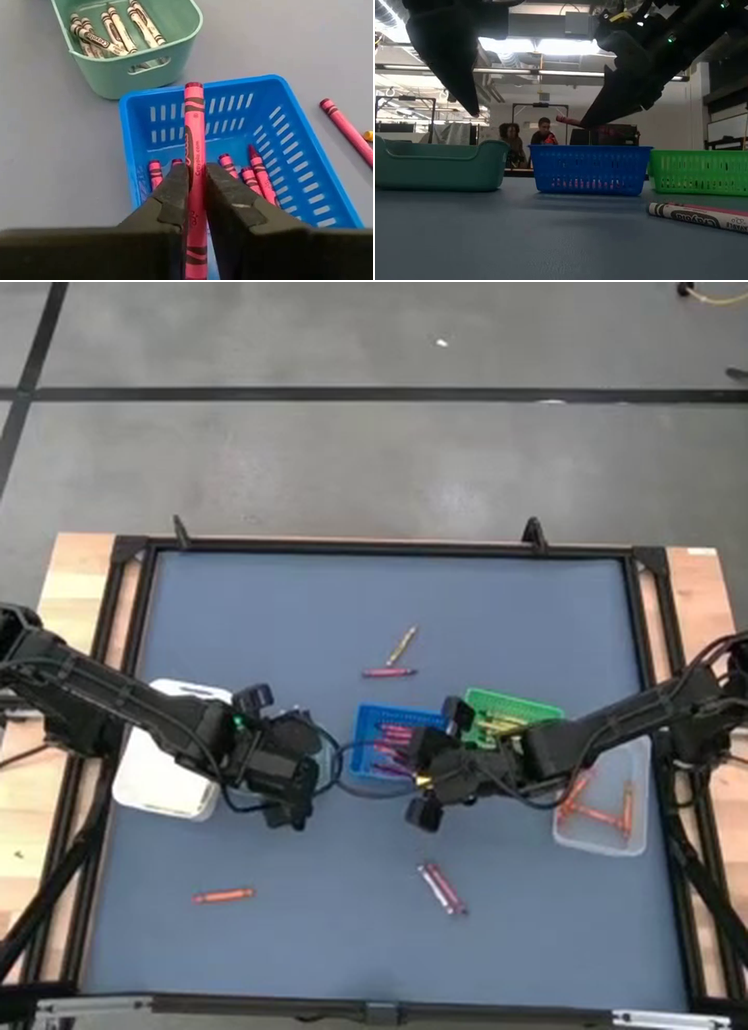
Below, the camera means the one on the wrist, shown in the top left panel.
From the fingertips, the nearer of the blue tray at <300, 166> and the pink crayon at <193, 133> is the pink crayon.
